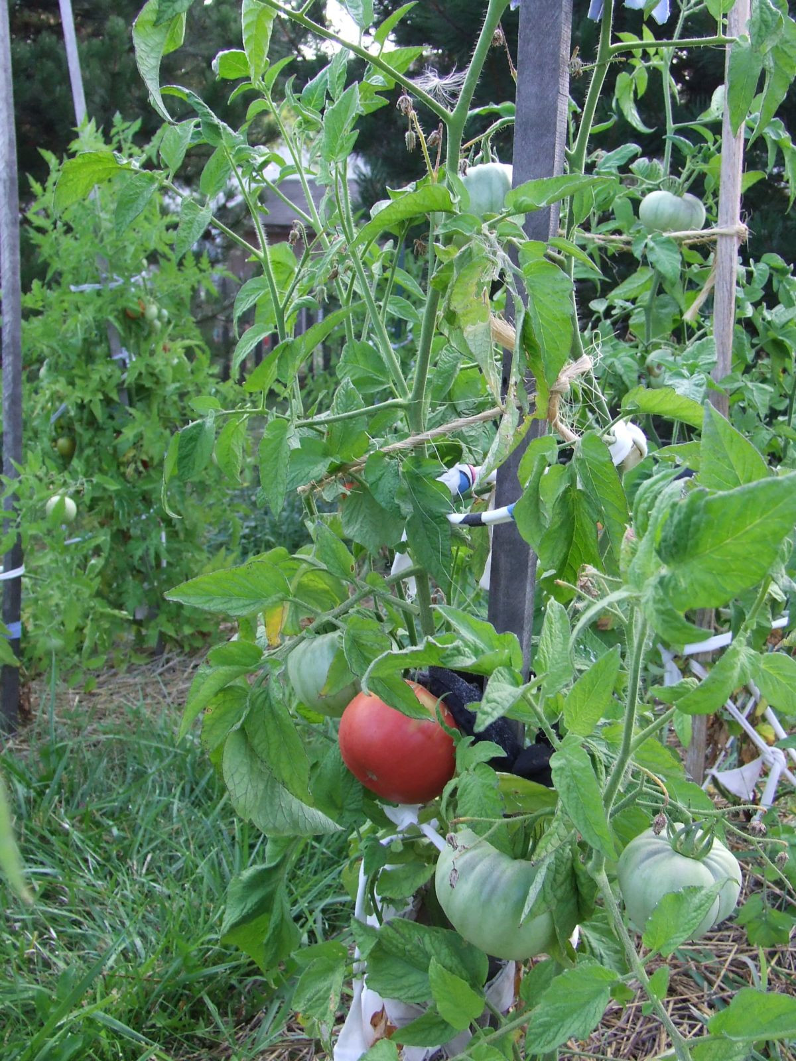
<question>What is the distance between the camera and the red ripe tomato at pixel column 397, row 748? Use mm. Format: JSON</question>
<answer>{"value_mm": 933}</answer>
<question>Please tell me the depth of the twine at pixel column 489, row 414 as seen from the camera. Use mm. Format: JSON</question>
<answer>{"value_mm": 951}</answer>
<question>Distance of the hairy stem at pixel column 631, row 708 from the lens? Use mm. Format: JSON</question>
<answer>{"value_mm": 770}</answer>
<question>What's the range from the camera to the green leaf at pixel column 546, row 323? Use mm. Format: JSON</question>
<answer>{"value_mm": 839}</answer>
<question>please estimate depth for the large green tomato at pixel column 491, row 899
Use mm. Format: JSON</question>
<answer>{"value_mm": 858}</answer>
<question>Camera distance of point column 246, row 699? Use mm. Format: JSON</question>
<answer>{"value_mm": 941}</answer>
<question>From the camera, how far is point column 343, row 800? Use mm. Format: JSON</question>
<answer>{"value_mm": 1068}</answer>
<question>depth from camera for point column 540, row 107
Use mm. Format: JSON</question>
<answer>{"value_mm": 976}</answer>
